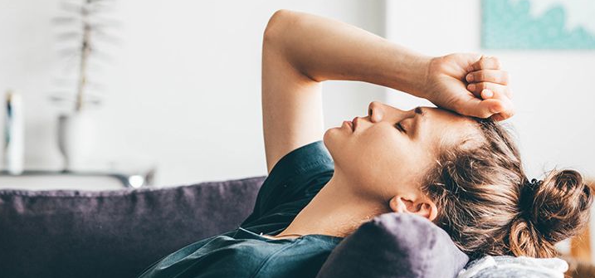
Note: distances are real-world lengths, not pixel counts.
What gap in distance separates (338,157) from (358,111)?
199 centimetres

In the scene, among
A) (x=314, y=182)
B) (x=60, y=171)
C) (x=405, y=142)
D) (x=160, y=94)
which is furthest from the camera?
(x=160, y=94)

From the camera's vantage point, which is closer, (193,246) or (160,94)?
(193,246)

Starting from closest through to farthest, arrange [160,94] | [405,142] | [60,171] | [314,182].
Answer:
[405,142] < [314,182] < [60,171] < [160,94]

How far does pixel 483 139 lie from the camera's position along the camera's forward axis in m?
1.14

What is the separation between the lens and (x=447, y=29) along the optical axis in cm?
293

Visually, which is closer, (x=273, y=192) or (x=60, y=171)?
(x=273, y=192)

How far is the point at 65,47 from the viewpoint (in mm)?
3139

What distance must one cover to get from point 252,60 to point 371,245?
254cm

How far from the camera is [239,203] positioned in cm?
143

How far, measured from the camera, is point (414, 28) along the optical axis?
9.51ft

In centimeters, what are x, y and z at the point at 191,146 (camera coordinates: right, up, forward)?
(-52, -4, 320)

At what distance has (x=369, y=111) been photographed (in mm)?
1252

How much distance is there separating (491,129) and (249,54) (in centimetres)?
213

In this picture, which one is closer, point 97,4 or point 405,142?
point 405,142

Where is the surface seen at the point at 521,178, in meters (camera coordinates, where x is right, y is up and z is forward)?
(0.39, -0.07, 1.13)

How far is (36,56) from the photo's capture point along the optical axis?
3.14 m

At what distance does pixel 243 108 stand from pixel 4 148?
110 cm

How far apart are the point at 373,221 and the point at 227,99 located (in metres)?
2.53

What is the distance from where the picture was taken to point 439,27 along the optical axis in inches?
115

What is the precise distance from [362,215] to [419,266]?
454 millimetres

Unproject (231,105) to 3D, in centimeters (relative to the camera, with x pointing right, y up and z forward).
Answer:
(-32, 16, 318)

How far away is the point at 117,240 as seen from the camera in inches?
52.1
